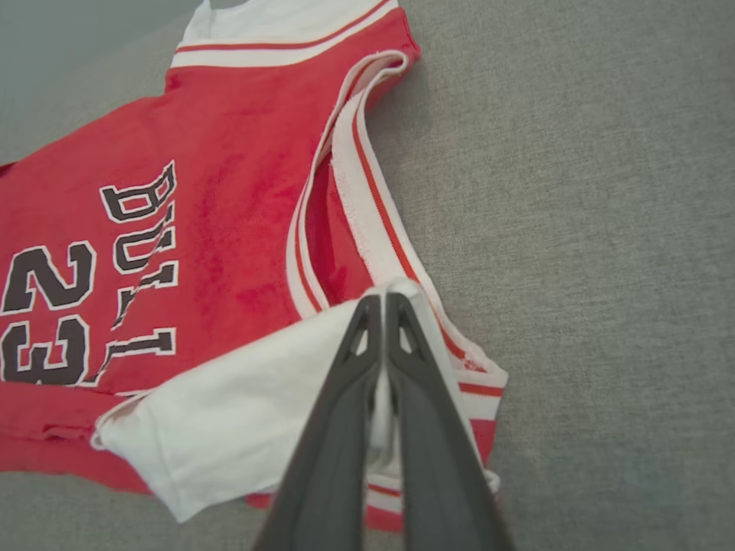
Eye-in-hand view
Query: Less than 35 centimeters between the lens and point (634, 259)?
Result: Yes
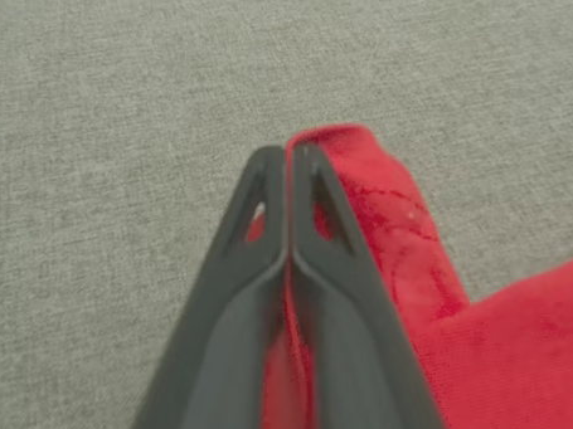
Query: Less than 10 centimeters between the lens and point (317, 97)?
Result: No
